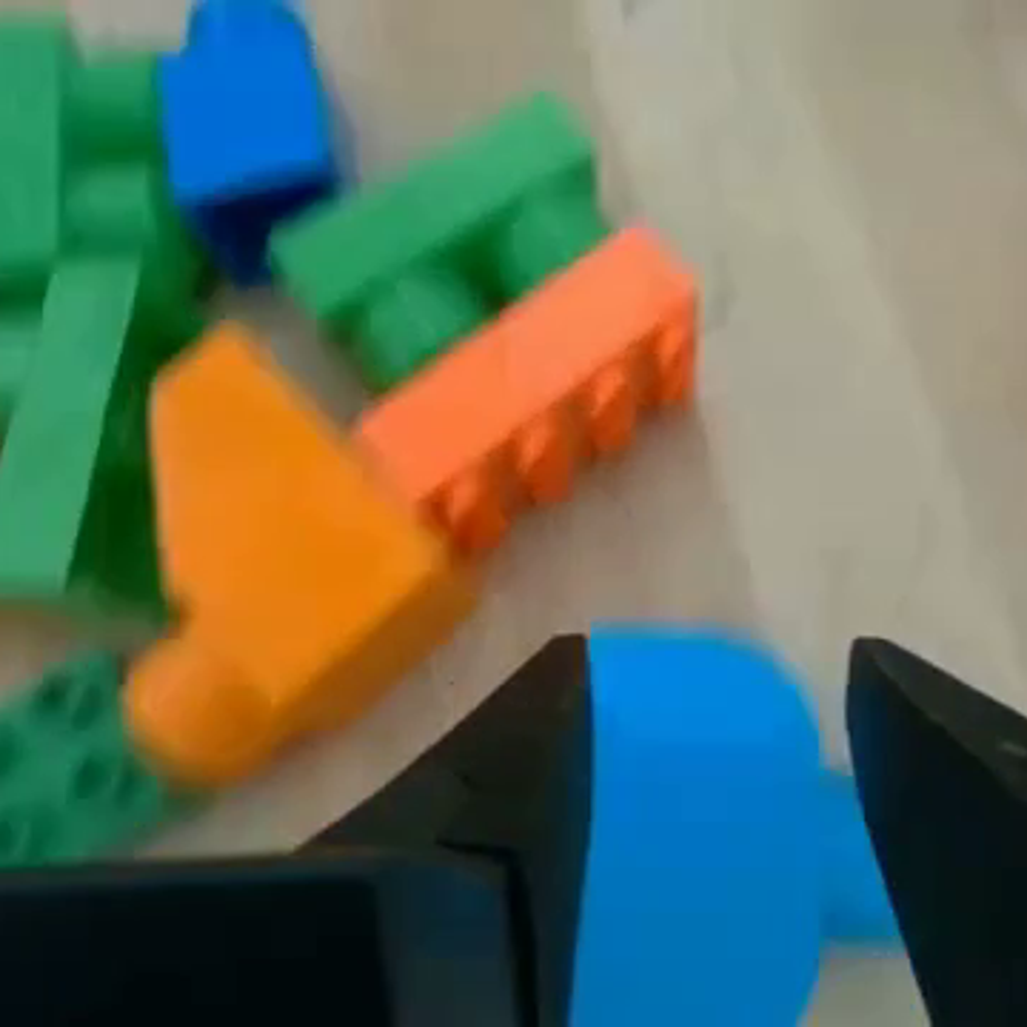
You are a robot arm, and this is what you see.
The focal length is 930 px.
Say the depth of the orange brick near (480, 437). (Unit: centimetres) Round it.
Somewhere near 15 cm.
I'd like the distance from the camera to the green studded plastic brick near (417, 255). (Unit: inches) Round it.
Depth: 7 in.
